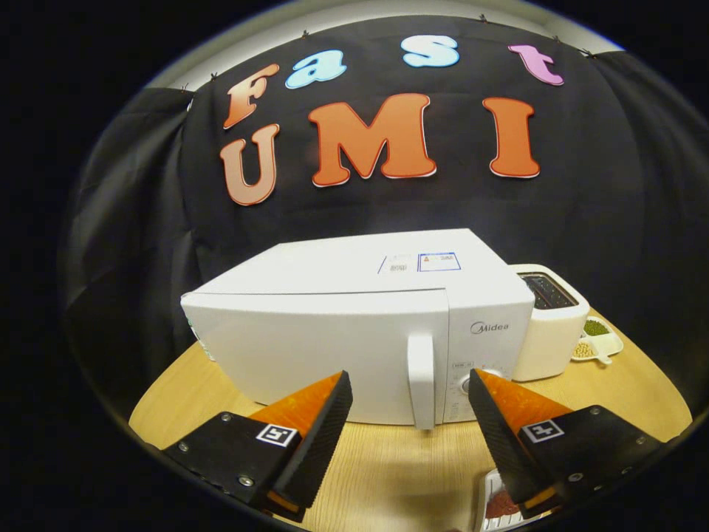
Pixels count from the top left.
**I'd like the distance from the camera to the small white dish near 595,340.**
26.5 cm

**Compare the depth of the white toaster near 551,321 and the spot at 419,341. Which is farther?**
The white toaster near 551,321

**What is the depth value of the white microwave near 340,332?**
19.5 cm

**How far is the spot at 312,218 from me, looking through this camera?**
70.2 cm

